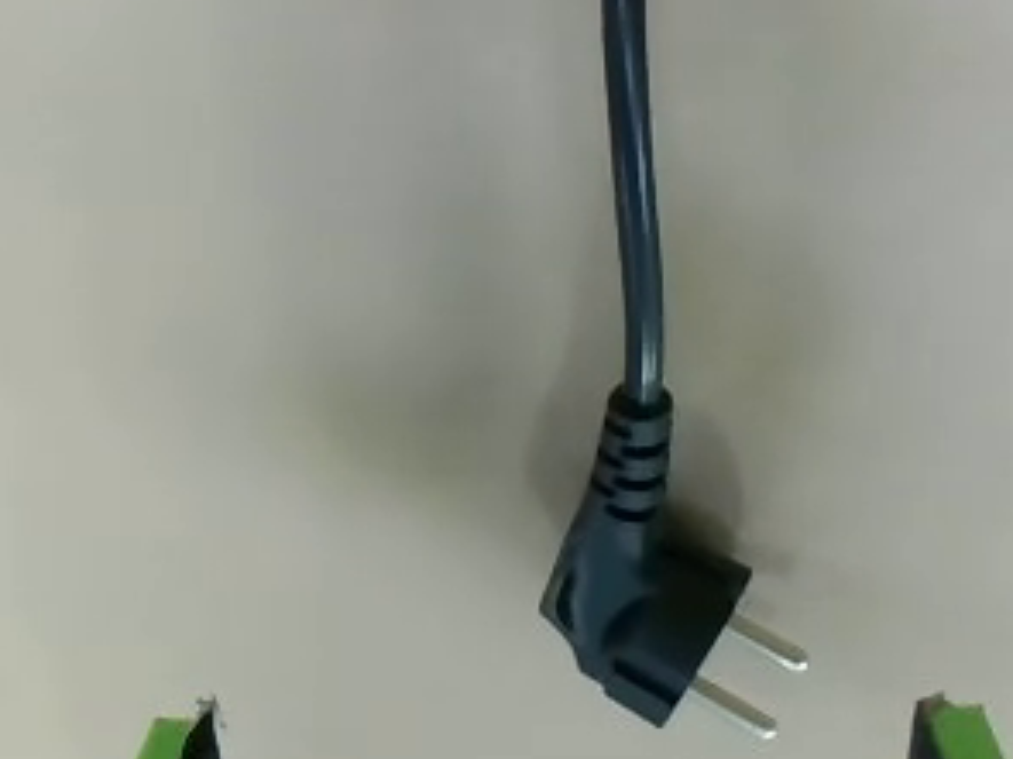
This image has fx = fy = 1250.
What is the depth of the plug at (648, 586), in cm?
24.0
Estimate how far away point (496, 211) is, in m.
0.228
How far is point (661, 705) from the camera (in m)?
0.227
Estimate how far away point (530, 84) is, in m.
0.218
